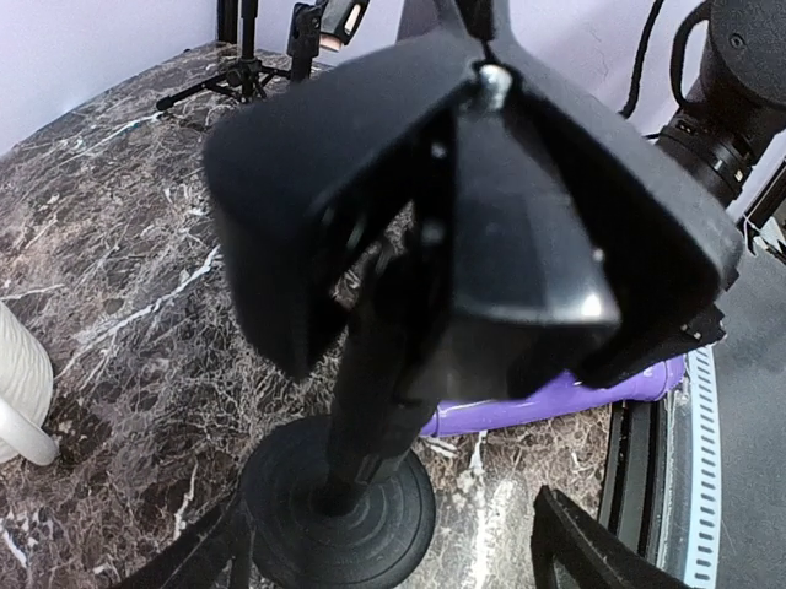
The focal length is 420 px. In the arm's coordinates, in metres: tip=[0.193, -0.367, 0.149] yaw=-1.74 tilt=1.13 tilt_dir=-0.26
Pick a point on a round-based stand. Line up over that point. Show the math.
Round-based stand: at (370, 546)
Where the gripper would land: (393, 519)
Error right in the image ≈ 0.012 m (as if seen from straight overhead; perspective puts the point's pixel left of the landing spot)
Error up in the image ≈ 0.007 m (as if seen from straight overhead; perspective puts the point's pixel below the landing spot)
Image right, in the arm's axes = (cos(yaw), sin(yaw)) = (cos(-1.74), sin(-1.74)) = (-0.168, -0.986)
Image up, in the arm's axes = (-sin(yaw), cos(yaw)) = (0.986, -0.168)
Move = error right × image right + error up × image up = 0.012 × (-0.168, -0.986) + 0.007 × (0.986, -0.168) = (0.005, -0.013) m
Goal = tip + move = (0.193, -0.367) + (0.005, -0.013) = (0.198, -0.380) m
Length of the move = √(0.005² + (-0.013)²) = 0.014 m
Lined up to begin with (within 0.02 m)? 0.014 < 0.02, so yes
